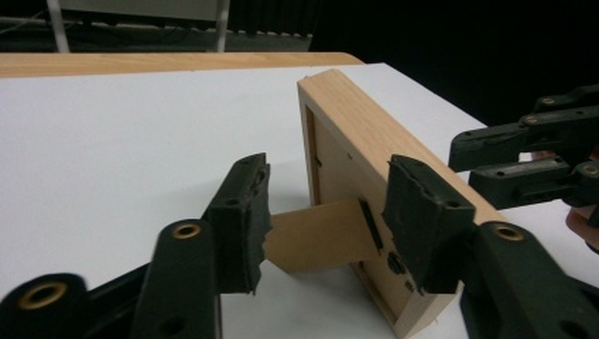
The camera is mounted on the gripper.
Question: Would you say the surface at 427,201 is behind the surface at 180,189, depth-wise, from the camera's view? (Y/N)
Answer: N.

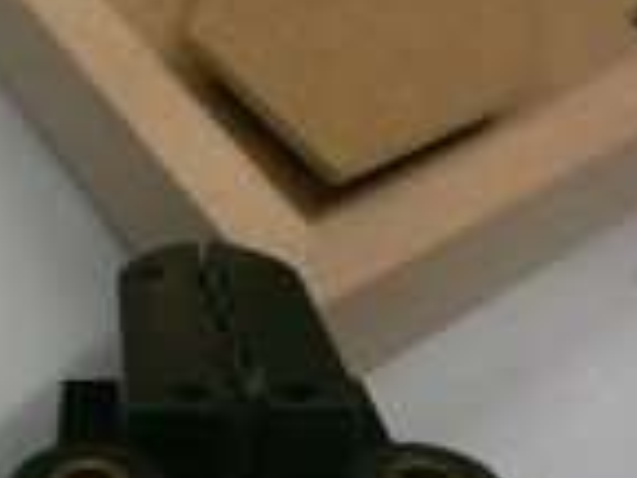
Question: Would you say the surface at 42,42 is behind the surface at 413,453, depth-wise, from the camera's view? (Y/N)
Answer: Y.

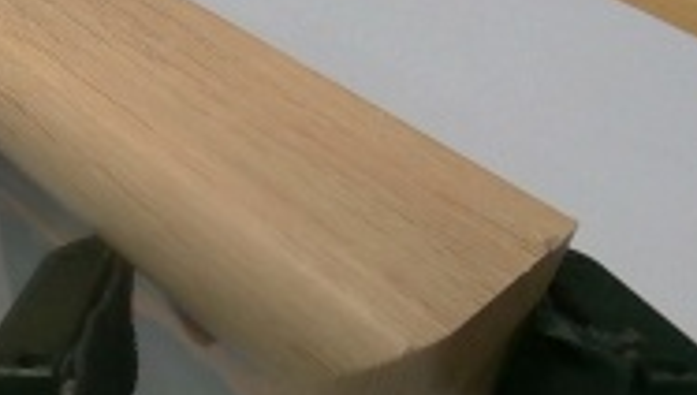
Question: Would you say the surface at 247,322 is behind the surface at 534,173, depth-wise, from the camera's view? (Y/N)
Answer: N.

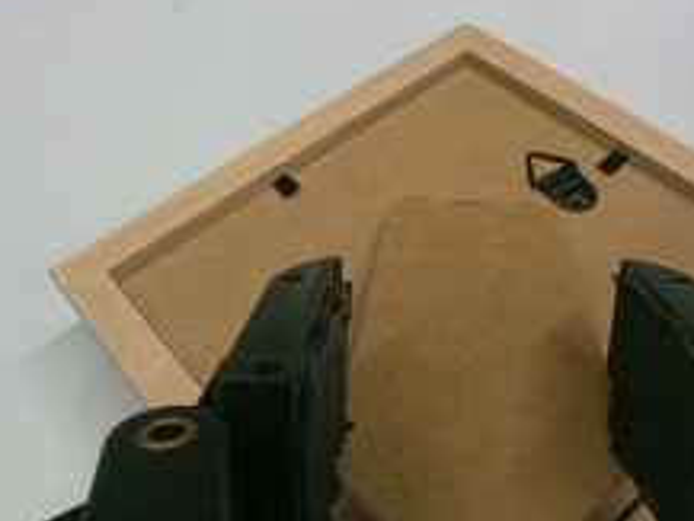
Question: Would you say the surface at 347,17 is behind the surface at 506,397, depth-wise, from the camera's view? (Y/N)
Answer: Y.

